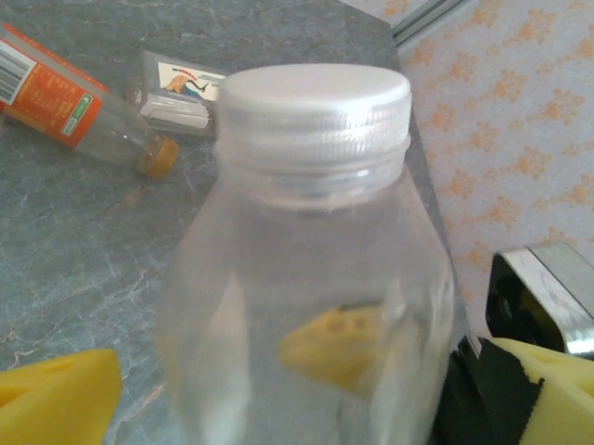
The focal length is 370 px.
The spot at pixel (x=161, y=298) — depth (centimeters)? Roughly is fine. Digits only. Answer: 34
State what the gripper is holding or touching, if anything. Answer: No clear grip; a clear capped container is close by
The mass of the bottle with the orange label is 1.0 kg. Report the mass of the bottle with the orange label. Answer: The bottle with the orange label has a mass of 1.0 kg.
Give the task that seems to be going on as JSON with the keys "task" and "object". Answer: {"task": "reaching for or grasping a container", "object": "clear bottle or jar with a whitish cap"}
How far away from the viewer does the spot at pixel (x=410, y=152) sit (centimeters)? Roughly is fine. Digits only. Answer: 68
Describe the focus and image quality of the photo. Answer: Slightly blurry and soft, especially the foreground
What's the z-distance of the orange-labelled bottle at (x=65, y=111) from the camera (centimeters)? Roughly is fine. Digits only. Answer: 27
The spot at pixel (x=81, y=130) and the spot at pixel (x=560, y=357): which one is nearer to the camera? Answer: spot at pixel (x=560, y=357)
